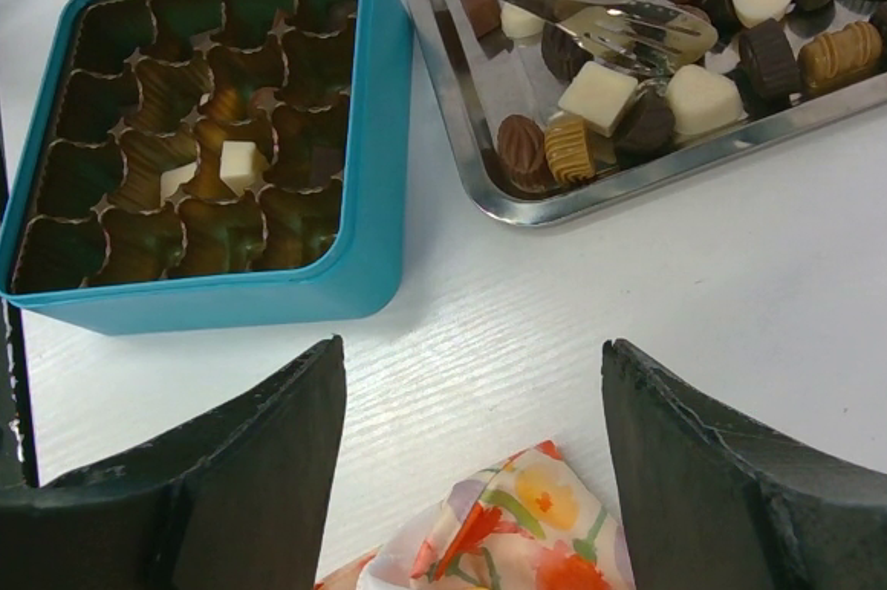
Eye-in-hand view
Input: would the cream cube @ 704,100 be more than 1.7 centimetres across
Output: Yep
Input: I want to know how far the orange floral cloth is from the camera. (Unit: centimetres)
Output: About 25.3 centimetres
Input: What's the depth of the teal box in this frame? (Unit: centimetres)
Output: About 28.0 centimetres
